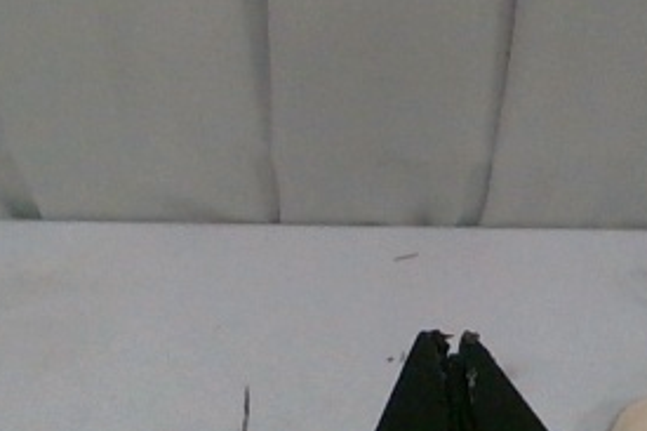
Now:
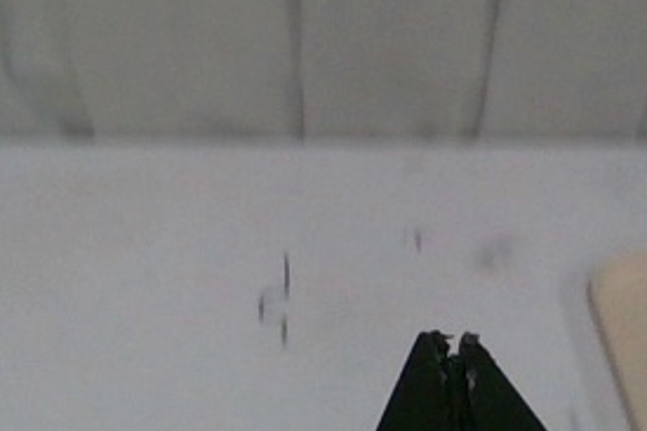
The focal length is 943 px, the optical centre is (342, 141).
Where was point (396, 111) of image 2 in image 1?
[386, 198]
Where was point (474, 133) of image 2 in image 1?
[476, 224]
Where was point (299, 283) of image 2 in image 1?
[260, 423]
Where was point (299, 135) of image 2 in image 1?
[274, 222]
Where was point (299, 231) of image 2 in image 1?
[266, 350]
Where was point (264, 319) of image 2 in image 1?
out of view
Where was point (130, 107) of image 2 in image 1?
[78, 190]
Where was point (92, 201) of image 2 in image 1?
[29, 304]
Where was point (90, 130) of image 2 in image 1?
[35, 215]
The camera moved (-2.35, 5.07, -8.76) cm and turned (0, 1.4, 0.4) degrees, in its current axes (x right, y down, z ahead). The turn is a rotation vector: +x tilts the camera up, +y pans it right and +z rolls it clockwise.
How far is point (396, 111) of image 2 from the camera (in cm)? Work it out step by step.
In image 1: (386, 198)
Lens distortion: small
Without the rotation = (386, 198) rotated by (0, -1.4, -0.4) degrees = (363, 198)
Parallax in y = 198 - 111 = 87 px
Pixels from centre = 198 - 141 = 57 px
Depth = (focal length * move down - pixels from centre * move ahead) / parallax = (943 * 5.07 - 57 * (-8.76)) / 87 = (4781.01 - (-499.32)) / 87 = 5280.33 / 87 = 60.7 cm
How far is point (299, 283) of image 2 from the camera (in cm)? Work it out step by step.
In image 1: (260, 423)
Lens distortion: small
Without the rotation = (260, 423) rotated by (0, -1.4, -0.4) degrees = (239, 424)
Parallax in y = 424 - 283 = 141 px
Pixels from centre = 424 - 141 = 283 px
Depth = (focal length * move down - pixels from centre * move ahead) / parallax = (943 * 5.07 - 283 * (-8.76)) / 141 = (4781.01 - (-2479.08)) / 141 = 7260.09 / 141 = 51.5 cm
